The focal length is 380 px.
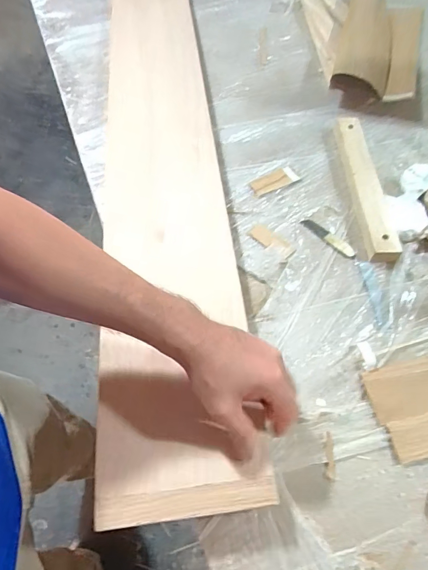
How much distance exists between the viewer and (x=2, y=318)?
139.5 centimetres

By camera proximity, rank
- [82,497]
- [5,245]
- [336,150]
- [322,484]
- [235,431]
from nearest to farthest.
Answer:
[5,245] → [235,431] → [322,484] → [336,150] → [82,497]

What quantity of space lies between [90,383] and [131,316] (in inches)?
41.40

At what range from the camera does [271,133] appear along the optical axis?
67.5 centimetres

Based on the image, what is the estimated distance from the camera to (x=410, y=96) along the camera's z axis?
67.3 cm

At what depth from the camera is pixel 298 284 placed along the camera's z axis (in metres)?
0.527

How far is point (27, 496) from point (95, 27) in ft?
3.124

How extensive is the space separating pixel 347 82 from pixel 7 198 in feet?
2.048

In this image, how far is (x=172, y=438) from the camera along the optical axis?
40.2 centimetres

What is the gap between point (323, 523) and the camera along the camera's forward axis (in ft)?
1.286

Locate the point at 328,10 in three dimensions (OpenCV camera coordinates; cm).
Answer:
(29.1, -70.1, 98.0)

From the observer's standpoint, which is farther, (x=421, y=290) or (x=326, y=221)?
(x=326, y=221)

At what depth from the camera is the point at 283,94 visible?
723 mm

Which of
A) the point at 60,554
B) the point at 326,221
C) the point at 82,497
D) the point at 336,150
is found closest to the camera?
the point at 326,221

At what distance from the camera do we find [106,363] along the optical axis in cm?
44.7

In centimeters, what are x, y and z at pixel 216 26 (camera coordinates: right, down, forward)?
(0.6, -60.5, 89.7)

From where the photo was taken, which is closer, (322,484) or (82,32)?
(322,484)

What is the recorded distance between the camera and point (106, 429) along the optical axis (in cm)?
41.4

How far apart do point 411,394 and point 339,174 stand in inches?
13.74

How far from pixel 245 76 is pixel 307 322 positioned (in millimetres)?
516

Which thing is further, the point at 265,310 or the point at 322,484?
the point at 265,310

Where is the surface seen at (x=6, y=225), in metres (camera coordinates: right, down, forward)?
(-0.168, -0.048, 0.311)
